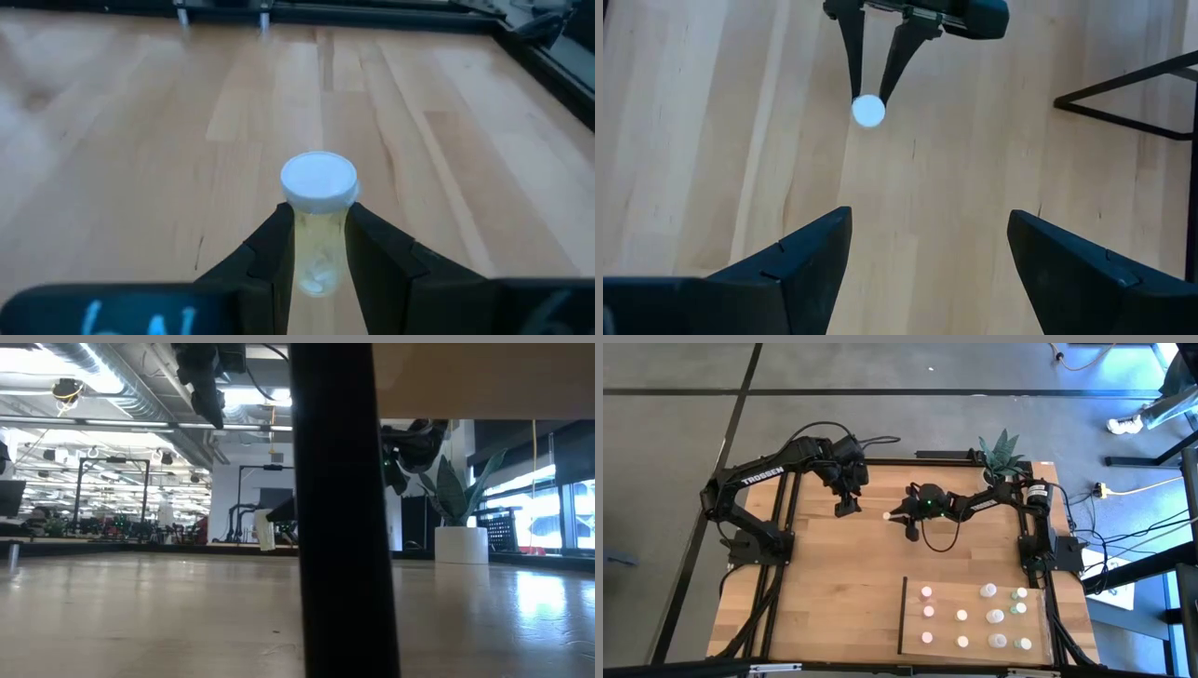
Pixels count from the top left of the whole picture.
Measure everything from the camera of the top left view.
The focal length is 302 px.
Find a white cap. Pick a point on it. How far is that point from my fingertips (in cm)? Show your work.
Where the fingertips would meet: at (325, 216), depth ≈ 10.9 cm
White cap: at (319, 179), depth ≈ 10.6 cm
Ahead = object depth - fingertip depth = 10.6 - 10.9 = -0.3 cm
Right of the fingertips ≈ -0.2 cm
Down from the fingertips ≈ -1.3 cm
Distance = √(ahead² + right² + down²) = √((-0.3)² + (-0.2)² + (-1.3)²) = 1.3 cm
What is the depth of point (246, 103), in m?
0.276
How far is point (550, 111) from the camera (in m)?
0.289
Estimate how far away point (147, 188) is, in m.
0.201
